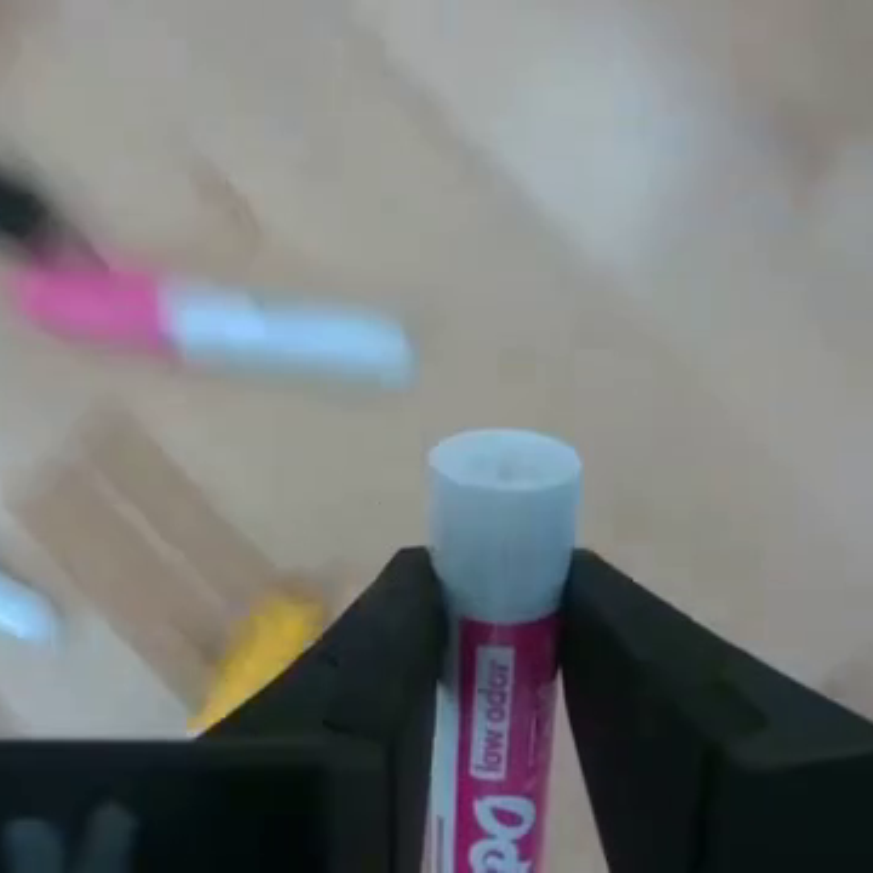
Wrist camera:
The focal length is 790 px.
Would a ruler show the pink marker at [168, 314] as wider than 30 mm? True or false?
False.
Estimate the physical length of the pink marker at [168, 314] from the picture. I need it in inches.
3.7 in.
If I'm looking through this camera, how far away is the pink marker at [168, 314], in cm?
17.6 cm.
